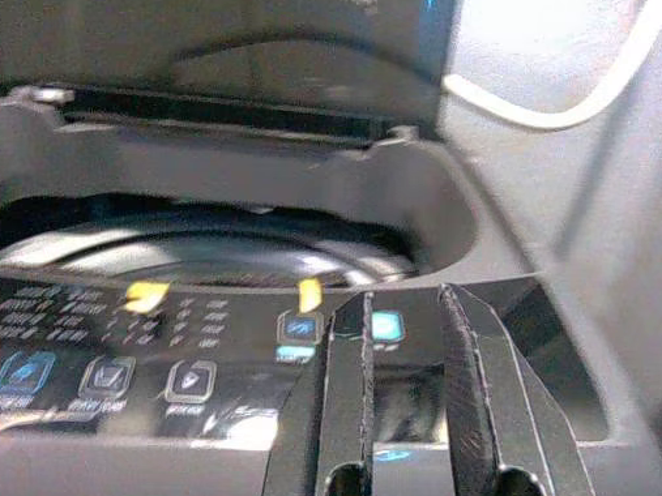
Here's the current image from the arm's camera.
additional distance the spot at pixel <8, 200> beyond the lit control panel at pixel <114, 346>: 0.253 m
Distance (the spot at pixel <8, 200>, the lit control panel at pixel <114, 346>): 0.331 m
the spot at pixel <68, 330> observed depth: 0.230 m
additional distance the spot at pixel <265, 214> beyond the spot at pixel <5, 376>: 0.356 m
